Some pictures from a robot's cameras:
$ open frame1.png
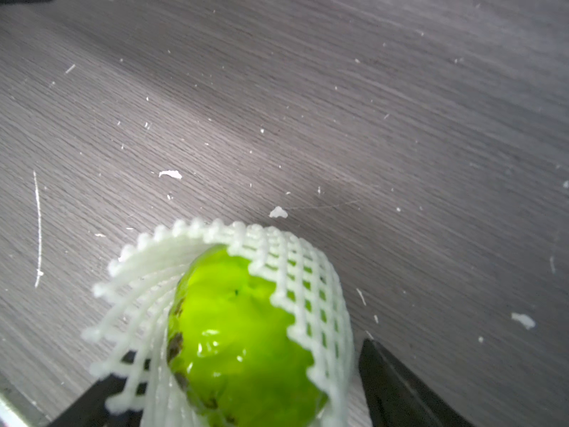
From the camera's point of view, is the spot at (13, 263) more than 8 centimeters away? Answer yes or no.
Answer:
yes
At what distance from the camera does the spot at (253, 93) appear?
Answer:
about 15.0 centimeters
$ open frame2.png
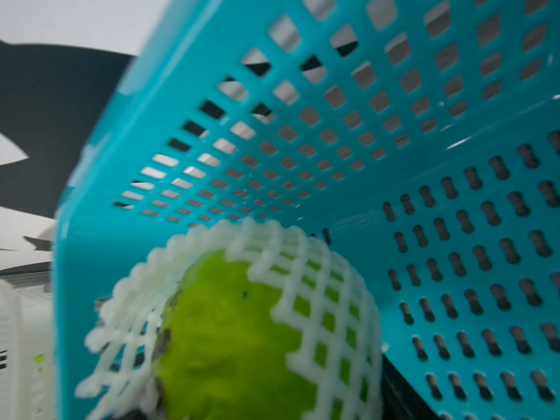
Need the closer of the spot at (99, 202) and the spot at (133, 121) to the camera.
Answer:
the spot at (133, 121)
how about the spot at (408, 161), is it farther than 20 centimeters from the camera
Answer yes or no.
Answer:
no
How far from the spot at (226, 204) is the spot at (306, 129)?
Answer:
about 6.1 centimeters
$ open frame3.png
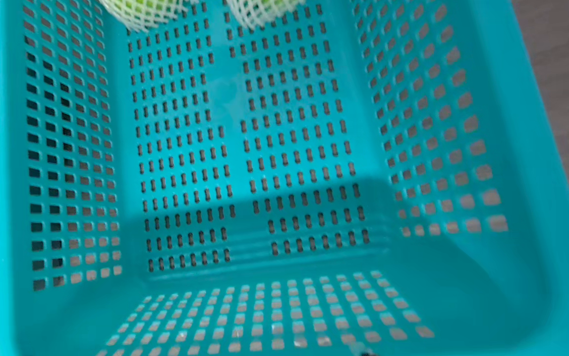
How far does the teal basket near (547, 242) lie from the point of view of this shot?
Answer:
about 14.5 centimeters
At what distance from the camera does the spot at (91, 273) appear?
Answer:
about 20.5 centimeters
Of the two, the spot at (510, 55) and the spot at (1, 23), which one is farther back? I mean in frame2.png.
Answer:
the spot at (1, 23)
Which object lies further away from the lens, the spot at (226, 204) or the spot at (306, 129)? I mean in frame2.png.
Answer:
the spot at (226, 204)
